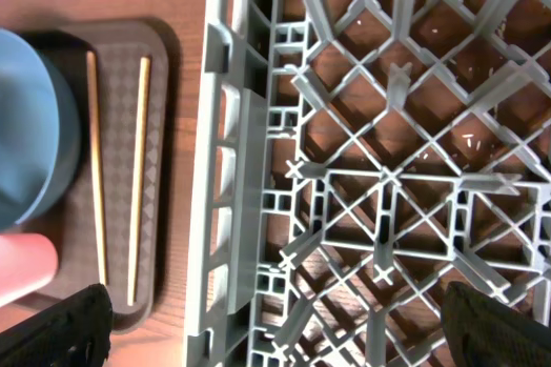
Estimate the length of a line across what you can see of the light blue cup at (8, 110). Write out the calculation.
Physical size ≈ 19.7 cm
Endpoints: (8, 32), (8, 227)
Apparent size = 227 - 32 = 195 px
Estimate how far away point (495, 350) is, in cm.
7.0
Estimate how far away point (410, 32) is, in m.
0.252
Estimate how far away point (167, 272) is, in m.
0.328
